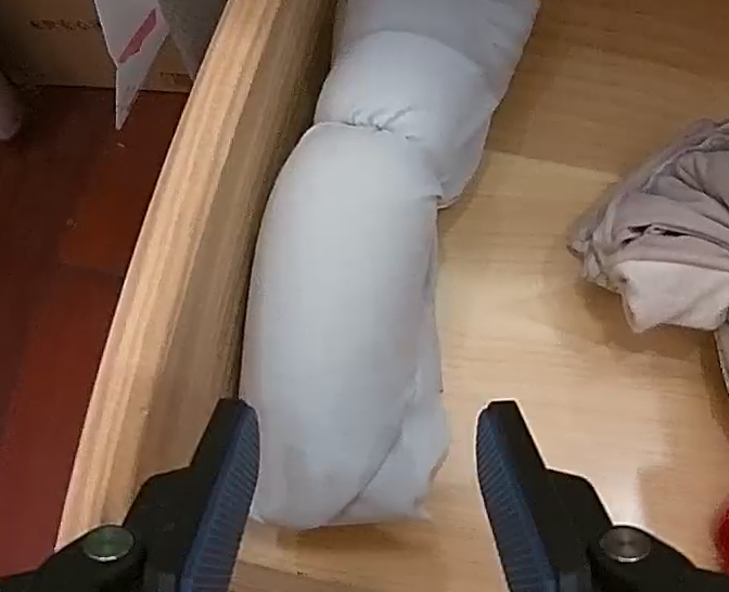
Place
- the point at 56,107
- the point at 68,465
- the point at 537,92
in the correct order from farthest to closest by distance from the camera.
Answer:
the point at 56,107, the point at 68,465, the point at 537,92

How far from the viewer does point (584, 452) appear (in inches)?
7.90

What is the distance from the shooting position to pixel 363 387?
17.0 centimetres

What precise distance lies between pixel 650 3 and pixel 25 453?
22.40 inches

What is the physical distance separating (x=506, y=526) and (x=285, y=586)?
0.341 feet

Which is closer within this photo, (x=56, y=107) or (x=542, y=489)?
(x=542, y=489)

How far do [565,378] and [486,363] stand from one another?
2.6 cm

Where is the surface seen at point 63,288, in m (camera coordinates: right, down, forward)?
(-0.275, -0.002, 0.568)

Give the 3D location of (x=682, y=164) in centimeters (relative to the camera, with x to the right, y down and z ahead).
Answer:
(10.1, -4.0, 19.2)

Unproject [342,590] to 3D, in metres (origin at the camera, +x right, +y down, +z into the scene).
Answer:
(-0.007, 0.087, 0.185)

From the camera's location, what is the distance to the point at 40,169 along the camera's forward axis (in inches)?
23.85

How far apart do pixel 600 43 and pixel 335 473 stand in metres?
0.196

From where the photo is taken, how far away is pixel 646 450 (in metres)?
0.199

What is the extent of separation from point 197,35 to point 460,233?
0.113 m

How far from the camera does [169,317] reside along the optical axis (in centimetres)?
14.6

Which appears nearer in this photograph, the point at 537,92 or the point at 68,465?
the point at 537,92

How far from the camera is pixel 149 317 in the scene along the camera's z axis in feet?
0.470

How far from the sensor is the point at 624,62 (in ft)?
0.798

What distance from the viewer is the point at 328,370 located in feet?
0.553

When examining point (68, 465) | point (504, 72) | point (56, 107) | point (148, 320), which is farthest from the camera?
point (56, 107)

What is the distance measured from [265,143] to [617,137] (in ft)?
0.443

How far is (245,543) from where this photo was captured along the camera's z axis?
0.645 ft

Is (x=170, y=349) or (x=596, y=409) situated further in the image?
(x=596, y=409)
